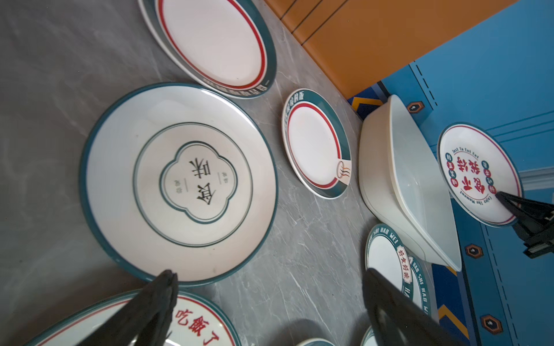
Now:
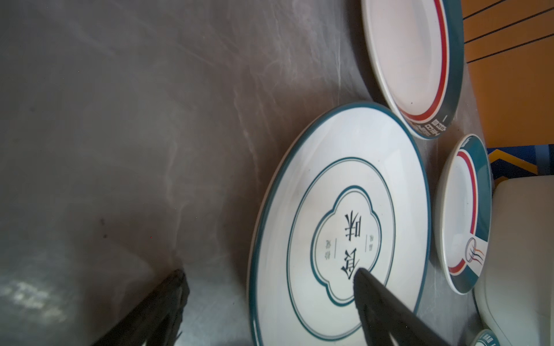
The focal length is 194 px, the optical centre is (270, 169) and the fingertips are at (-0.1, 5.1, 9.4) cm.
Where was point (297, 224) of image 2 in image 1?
[139, 173]
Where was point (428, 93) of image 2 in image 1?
[253, 68]
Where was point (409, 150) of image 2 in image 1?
[232, 109]
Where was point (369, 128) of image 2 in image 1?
[187, 100]
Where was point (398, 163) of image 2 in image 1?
[230, 119]
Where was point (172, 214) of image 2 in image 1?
[16, 183]
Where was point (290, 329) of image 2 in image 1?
[154, 243]
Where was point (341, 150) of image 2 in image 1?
[167, 119]
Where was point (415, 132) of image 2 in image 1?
[233, 95]
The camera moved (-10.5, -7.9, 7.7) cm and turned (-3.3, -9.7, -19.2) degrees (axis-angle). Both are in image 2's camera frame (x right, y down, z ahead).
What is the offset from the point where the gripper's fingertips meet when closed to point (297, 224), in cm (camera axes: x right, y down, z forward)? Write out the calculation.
In image 1: (139, 173)
Lens distortion: small
Corrected for the turn = (139, 173) rotated by (3.3, 9.7, 19.2) degrees = (188, 128)
Parallax in x = 188 - 297 = -109 px
Pixels from centre = 188 - 270 = -82 px
Depth = (focal length × move right - pixels from centre × move ahead) / parallax = (194 × (-10.5) - (-82) × 7.7) / (-109) = (-2037 - (-631.4)) / (-109) = -1405.6 / (-109) = 12.9 cm
Right of the camera ≈ 1.8 cm
Down from the camera ≈ 3.4 cm
From the fingertips = (right, down, depth) - fingertips = (1.8, 3.4, 12.9) - (-0.1, 5.1, 9.4) = (1.9, -1.7, 3.5) cm
Between the fingers? no
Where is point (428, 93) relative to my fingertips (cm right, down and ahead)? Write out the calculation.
In image 1: (253, 68)
Lens distortion: small
Corrected for the turn = (253, 68) rotated by (3.3, 9.7, 19.2) degrees = (323, 58)
Parallax in x = 323 - 428 = -105 px
Pixels from centre = 323 - 270 = 53 px
Depth = (focal length × move right - pixels from centre × move ahead) / parallax = (194 × (-10.5) - 53 × 7.7) / (-105) = (-2037 - 408.1) / (-105) = -2445.1 / (-105) = 23.3 cm
Right of the camera ≈ 19.0 cm
Down from the camera ≈ -8.5 cm
From the fingertips = (right, down, depth) - fingertips = (19.0, -8.5, 23.3) - (-0.1, 5.1, 9.4) = (19.1, -13.6, 13.9) cm
Between the fingers? no
